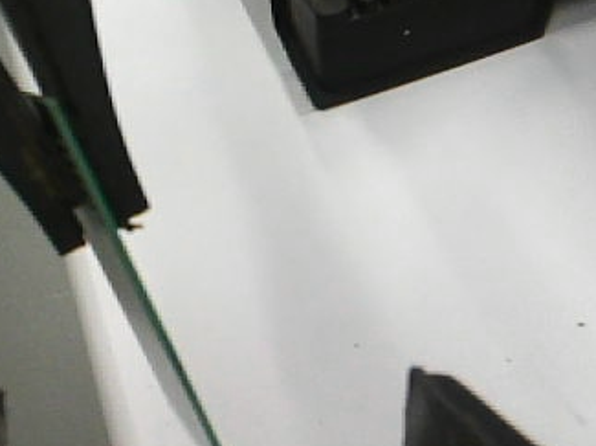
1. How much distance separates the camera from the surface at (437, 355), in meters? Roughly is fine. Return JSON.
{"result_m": 0.29}
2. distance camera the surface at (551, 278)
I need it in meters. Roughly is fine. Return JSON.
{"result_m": 0.30}
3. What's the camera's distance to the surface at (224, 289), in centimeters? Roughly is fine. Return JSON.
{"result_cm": 30}
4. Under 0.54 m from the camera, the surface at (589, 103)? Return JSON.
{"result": true}
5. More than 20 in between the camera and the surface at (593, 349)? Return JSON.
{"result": false}
